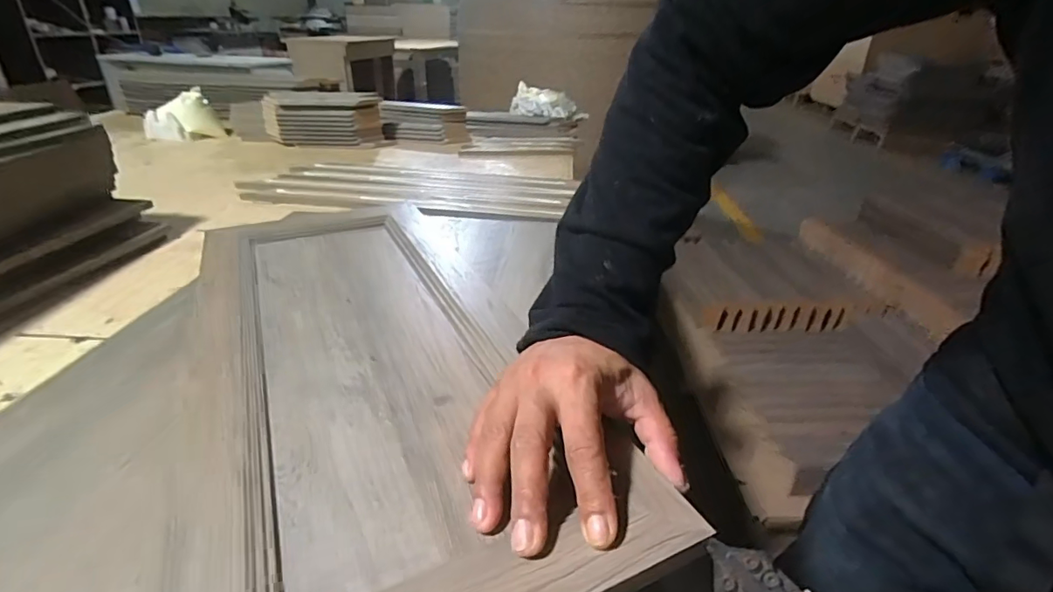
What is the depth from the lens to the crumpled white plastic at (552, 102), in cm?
132.0
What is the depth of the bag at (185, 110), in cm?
104.2
